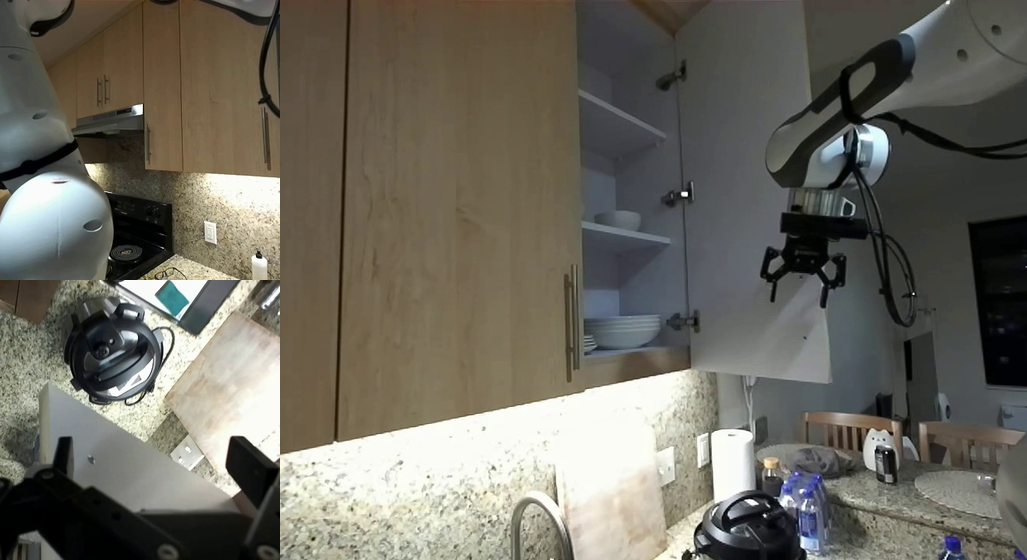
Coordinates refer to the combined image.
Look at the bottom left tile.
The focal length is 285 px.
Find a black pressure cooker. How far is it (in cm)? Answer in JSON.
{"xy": [116, 354], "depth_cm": 67.9}
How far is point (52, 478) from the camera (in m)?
0.11
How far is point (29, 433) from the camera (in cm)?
111.5
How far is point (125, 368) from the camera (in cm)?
68.0
